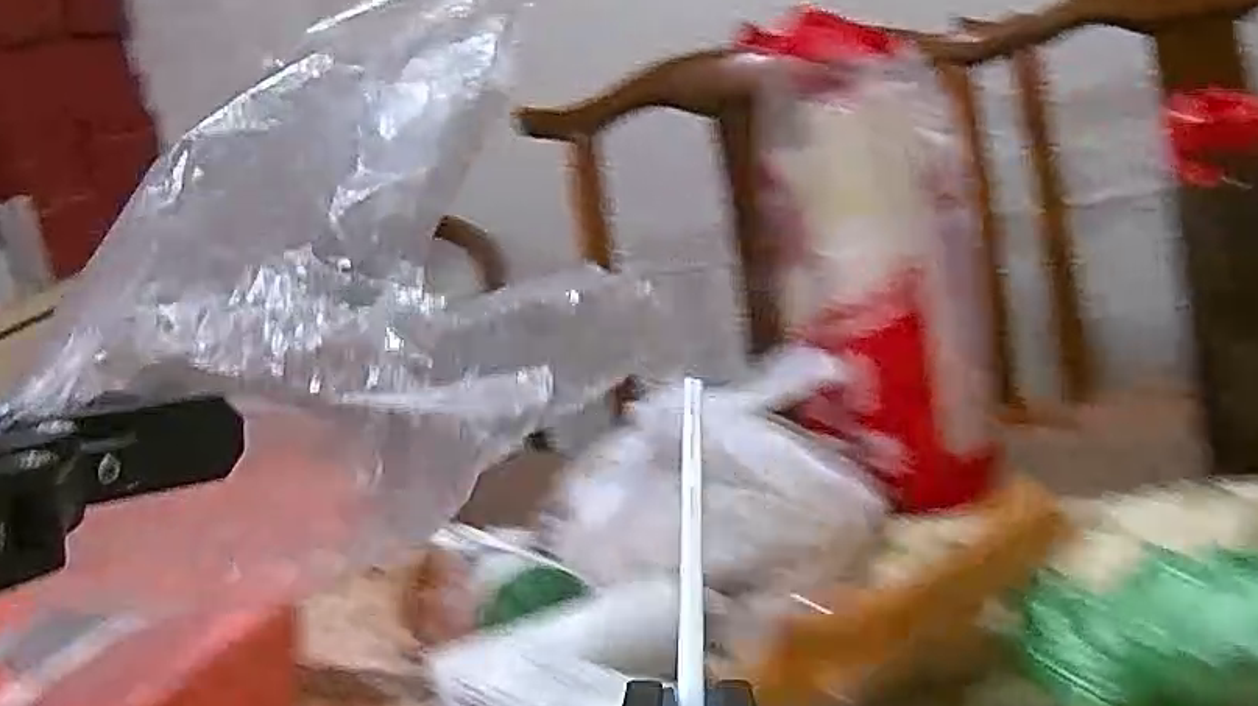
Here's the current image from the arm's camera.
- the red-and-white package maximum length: 23.1 centimetres
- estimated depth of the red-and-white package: 51.6 centimetres
